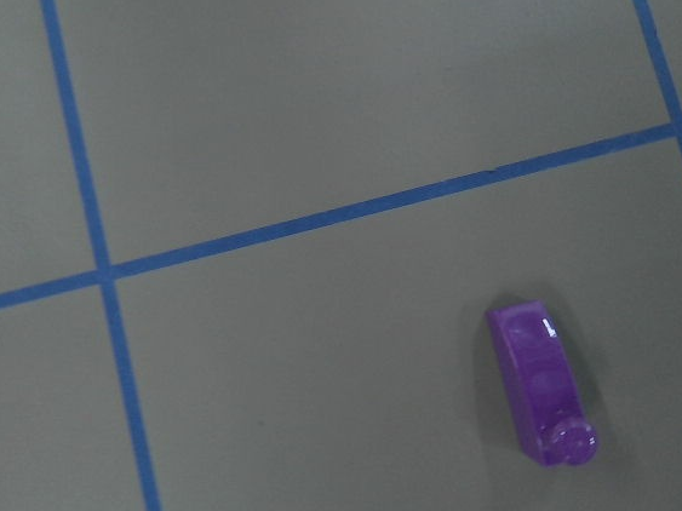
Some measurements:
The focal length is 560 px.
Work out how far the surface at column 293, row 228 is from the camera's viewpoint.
15.0 in
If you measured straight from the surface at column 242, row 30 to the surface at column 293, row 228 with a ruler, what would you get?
5.7 in
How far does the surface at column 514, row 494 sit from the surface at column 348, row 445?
4.4 in
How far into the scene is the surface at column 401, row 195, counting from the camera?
15.2 in
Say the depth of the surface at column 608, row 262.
15.1 in
